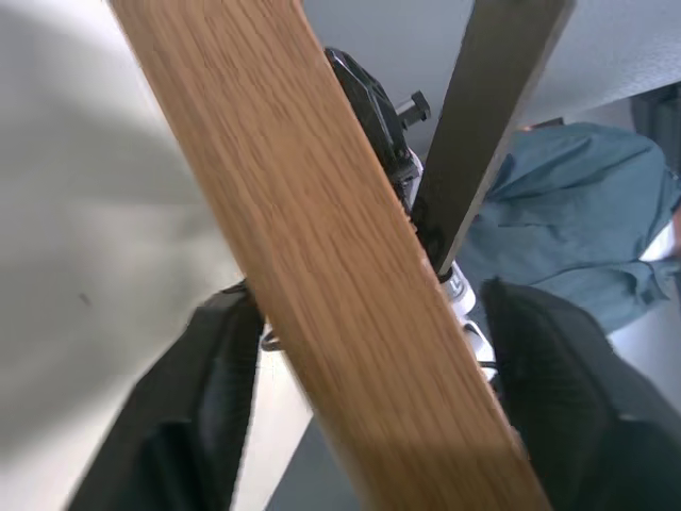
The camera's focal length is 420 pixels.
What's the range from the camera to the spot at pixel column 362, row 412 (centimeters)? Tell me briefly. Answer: It's about 7 cm away.
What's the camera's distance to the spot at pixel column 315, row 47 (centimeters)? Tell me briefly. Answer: The camera is 8 cm from the spot at pixel column 315, row 47.
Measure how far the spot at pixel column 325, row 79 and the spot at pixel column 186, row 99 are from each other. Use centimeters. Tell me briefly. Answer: Looks like 3 cm.
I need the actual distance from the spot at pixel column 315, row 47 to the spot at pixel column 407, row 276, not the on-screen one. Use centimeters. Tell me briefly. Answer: Around 5 cm, point to point.
